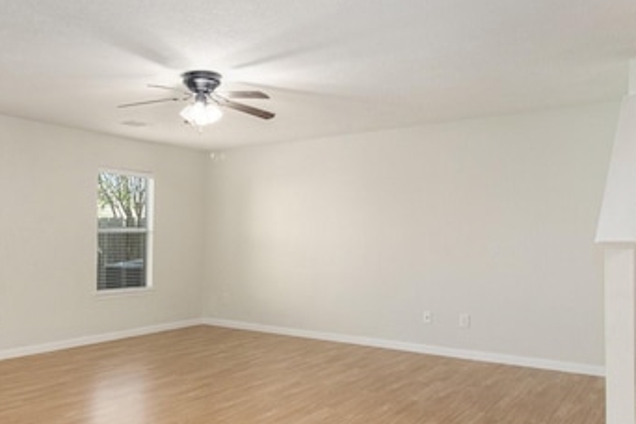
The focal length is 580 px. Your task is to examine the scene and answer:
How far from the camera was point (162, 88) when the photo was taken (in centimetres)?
449

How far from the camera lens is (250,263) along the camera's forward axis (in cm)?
759

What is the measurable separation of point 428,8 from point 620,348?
1992 mm

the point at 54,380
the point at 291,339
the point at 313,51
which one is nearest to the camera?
the point at 313,51

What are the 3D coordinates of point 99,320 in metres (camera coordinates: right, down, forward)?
(-2.54, 1.26, 6.41)

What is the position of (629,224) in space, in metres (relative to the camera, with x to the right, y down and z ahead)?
(1.55, 0.07, 3.22)

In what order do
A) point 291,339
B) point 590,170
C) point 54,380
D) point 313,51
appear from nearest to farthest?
point 313,51 < point 54,380 < point 590,170 < point 291,339

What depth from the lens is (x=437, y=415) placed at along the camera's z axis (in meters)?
4.18

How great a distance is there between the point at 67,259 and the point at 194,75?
311cm

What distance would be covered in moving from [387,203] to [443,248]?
779mm

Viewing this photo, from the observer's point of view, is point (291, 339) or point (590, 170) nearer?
point (590, 170)

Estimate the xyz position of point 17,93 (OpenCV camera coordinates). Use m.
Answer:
(-2.54, -1.00, 4.62)

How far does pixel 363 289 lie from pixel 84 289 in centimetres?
316

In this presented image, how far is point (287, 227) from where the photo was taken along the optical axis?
7327mm

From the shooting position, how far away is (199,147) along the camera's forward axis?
7.66 metres

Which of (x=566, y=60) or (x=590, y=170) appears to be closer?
(x=566, y=60)

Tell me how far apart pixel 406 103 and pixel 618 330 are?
9.16 ft

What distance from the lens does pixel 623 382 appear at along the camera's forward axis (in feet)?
10.3

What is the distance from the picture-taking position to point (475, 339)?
612 centimetres

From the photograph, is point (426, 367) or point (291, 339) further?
point (291, 339)

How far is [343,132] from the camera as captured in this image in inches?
268

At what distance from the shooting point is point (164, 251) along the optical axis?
7323 millimetres

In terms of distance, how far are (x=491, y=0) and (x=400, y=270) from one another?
377 cm
